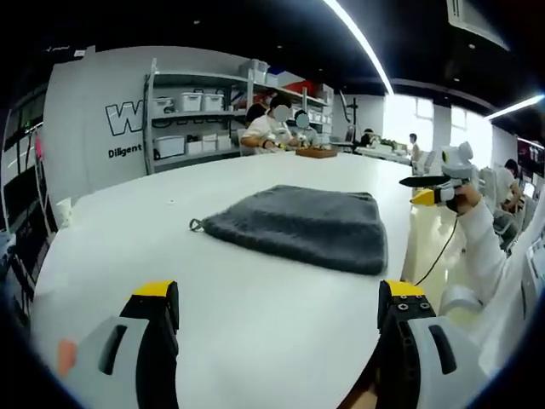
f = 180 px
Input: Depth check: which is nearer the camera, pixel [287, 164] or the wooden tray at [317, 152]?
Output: Pixel [287, 164].
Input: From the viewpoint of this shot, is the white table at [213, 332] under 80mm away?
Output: No.
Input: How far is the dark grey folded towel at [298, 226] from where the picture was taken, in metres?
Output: 0.325m.
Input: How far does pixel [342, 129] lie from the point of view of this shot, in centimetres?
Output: 540.7cm.
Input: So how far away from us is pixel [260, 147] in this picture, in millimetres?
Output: 1784mm.
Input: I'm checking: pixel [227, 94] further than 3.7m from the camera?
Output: No.
